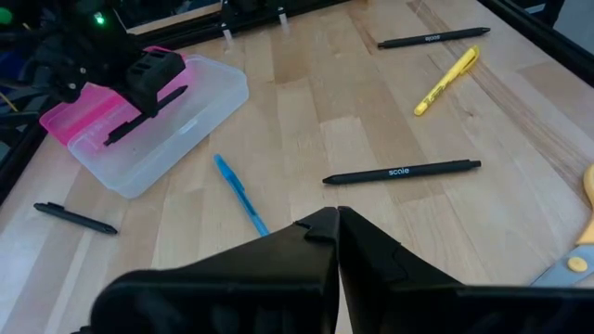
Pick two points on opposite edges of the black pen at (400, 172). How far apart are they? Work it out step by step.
Actual size ≈ 14.5 cm
Edges: (323, 181), (480, 163)
Size in pixels = sqrt((480 - 323)^2 + (181 - 163)^2) = 158 px
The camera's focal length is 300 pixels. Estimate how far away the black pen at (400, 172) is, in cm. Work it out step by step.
Distance = focal length * actual size / size in pixels = 300 * 14.5 / 158 = 27.5 cm
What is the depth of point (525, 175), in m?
0.26
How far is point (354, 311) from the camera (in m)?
0.08
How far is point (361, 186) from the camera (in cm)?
29.3
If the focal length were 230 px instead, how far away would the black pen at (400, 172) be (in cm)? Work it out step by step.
Distance = focal length * actual size / size in pixels = 230 * 14.5 / 158 = 21.1 cm
